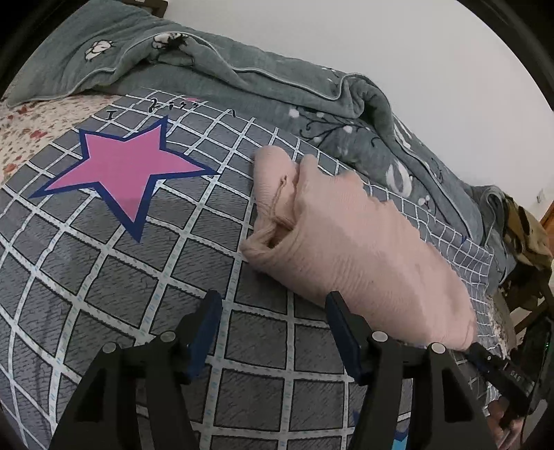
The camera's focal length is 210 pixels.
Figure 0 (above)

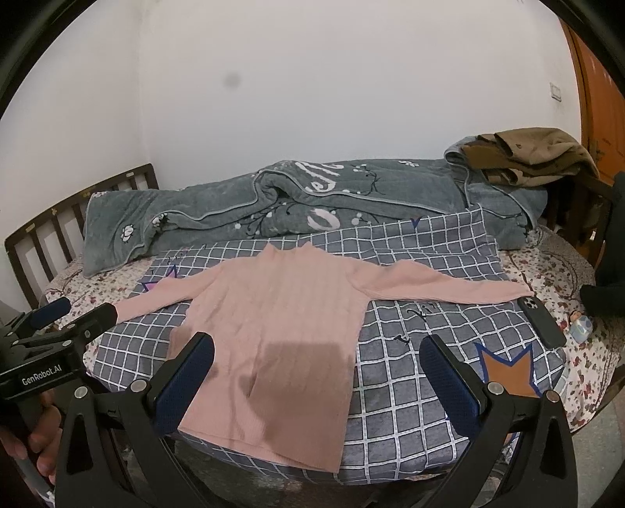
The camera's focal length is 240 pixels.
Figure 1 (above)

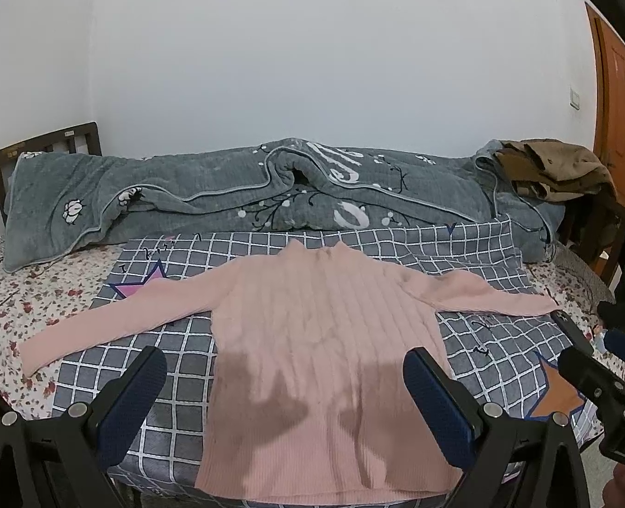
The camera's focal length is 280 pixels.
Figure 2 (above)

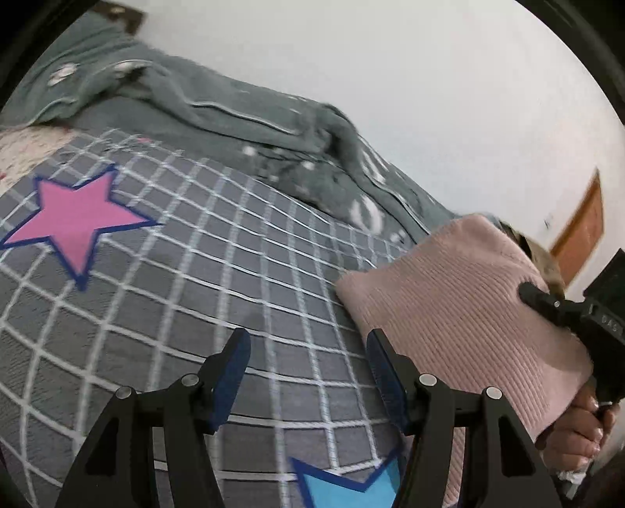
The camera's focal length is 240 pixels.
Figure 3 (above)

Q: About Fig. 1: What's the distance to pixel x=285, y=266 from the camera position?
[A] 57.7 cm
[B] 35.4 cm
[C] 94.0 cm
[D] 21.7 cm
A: [A] 57.7 cm
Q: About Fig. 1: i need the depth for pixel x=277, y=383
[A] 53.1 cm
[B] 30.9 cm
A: [B] 30.9 cm
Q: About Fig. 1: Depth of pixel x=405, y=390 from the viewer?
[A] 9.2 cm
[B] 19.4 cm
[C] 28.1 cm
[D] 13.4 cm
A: [C] 28.1 cm
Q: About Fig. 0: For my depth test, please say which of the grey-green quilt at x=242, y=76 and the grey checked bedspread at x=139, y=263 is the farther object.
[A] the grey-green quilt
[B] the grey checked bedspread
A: [A] the grey-green quilt
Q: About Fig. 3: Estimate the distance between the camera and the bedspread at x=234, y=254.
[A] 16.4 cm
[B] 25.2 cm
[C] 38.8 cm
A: [B] 25.2 cm
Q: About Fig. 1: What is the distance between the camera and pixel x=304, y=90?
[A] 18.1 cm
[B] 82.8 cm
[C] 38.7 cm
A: [B] 82.8 cm
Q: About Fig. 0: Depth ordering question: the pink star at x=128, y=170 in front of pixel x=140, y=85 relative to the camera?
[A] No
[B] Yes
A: [B] Yes
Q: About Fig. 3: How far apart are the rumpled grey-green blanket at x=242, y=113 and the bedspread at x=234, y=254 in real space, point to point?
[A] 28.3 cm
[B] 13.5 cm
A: [A] 28.3 cm
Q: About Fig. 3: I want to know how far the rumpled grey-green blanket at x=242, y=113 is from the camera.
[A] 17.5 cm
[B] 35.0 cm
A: [B] 35.0 cm
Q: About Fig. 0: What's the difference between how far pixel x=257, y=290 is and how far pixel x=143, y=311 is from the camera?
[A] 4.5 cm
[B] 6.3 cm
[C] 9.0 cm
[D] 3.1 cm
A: [A] 4.5 cm
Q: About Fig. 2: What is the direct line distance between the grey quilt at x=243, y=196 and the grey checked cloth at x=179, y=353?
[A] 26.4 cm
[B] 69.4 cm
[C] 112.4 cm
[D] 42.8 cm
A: [D] 42.8 cm
